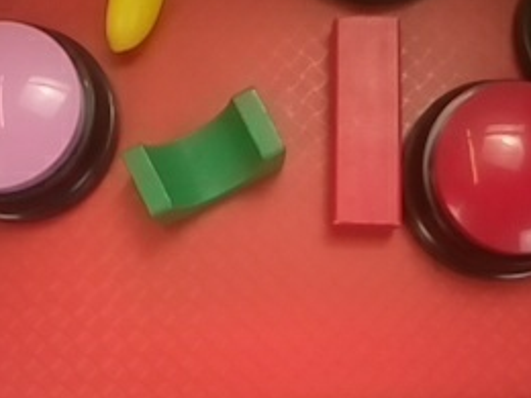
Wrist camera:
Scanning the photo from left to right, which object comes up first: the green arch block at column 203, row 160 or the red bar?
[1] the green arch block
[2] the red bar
1
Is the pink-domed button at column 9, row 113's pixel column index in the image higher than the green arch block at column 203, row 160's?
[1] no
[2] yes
1
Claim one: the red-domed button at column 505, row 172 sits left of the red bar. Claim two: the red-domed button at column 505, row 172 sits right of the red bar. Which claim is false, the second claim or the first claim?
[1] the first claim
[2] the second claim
1
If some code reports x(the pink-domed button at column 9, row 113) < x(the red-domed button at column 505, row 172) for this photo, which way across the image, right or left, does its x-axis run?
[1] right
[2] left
1
